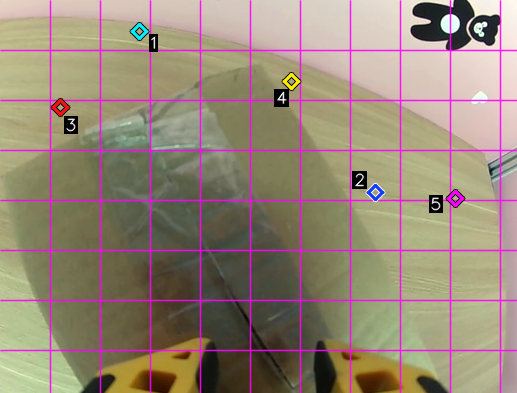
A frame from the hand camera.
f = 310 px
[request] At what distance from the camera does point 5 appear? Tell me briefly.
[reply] Depth: 43.6 cm.
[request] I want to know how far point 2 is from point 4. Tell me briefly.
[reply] About 18.0 cm apart.
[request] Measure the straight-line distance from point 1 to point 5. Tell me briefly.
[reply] About 54.5 cm, straight-line.
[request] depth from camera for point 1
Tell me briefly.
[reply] 32.8 cm from the camera.
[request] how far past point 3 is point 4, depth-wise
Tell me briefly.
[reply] Close to 11.9 cm.
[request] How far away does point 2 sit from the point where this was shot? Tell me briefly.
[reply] 36.6 cm from the camera.
